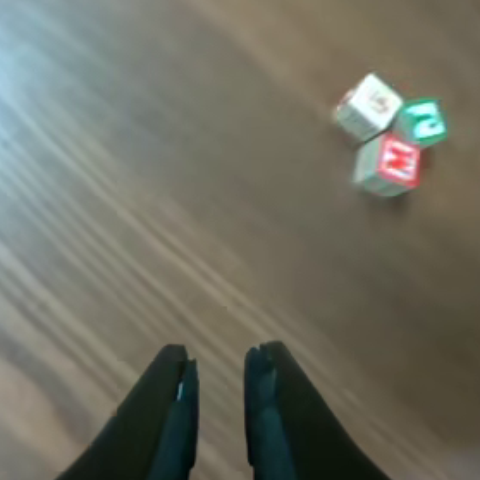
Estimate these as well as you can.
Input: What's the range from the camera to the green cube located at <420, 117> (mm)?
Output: 380 millimetres or so.
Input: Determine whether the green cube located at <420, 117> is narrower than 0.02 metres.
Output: No.
